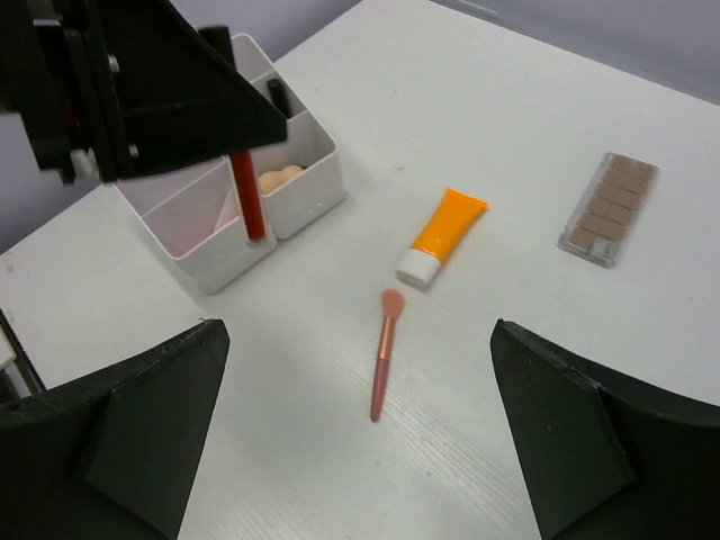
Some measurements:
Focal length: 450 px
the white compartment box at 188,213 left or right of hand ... left
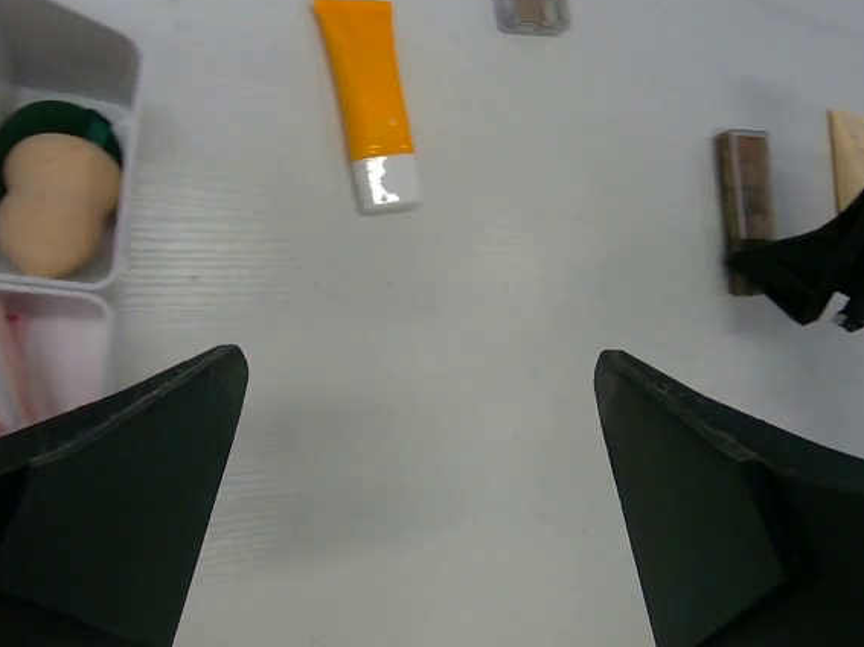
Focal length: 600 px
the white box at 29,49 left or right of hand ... left
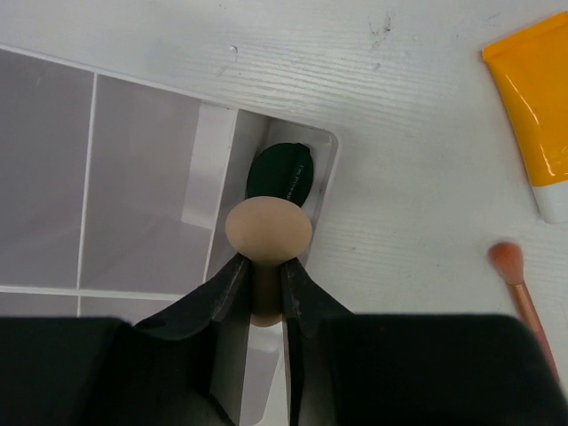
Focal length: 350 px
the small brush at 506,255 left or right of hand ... right
